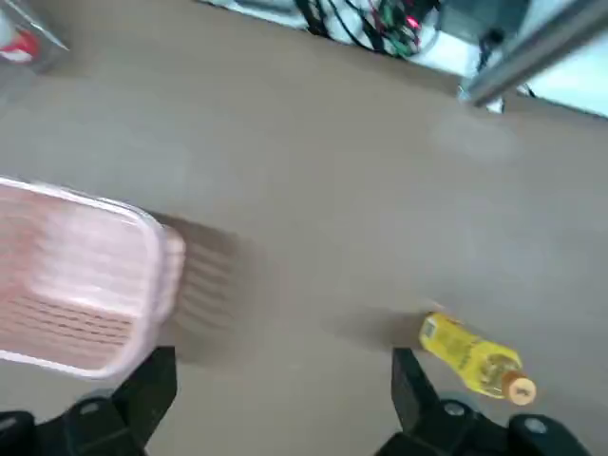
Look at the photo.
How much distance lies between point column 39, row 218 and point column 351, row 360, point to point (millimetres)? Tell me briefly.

From point column 39, row 218 to point column 351, row 360 it is 530 mm.

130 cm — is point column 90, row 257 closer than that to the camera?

yes

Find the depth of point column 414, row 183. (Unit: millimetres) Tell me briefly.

Measured from the camera, point column 414, row 183 is 589 mm away.

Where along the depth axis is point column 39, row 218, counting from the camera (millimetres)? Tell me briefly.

The depth of point column 39, row 218 is 558 mm.

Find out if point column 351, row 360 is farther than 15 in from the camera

yes

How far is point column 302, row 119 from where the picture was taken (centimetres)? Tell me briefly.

Seen from the camera, point column 302, row 119 lies at a depth of 58.3 cm.

